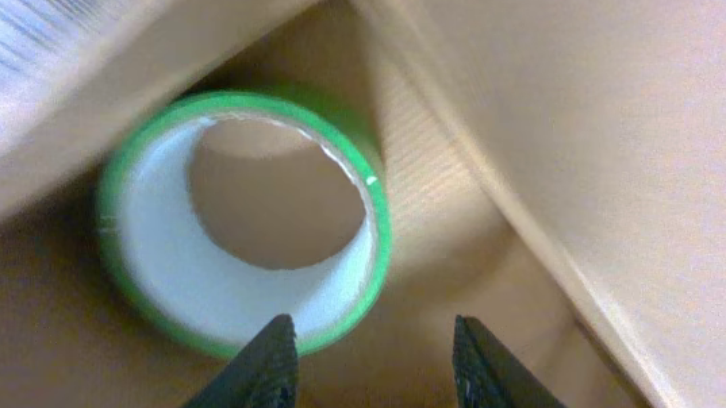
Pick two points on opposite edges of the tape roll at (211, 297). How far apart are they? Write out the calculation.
Actual size ~ 8.8 cm
Edge pixels: (101, 233), (388, 213)
Apparent size = sqrt((388 - 101)**2 + (233 - 213)**2) = 288 px
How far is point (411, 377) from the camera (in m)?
0.215
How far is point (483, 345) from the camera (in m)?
0.077
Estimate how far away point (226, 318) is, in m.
0.157
